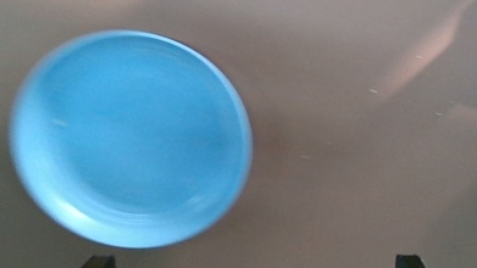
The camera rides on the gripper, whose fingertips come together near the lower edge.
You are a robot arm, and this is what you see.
What's the fingertip-to-target distance if the target is the blue plate at column 129, row 138, in inches?
The blue plate at column 129, row 138 sits 11.6 inches from the gripper's fingertips.
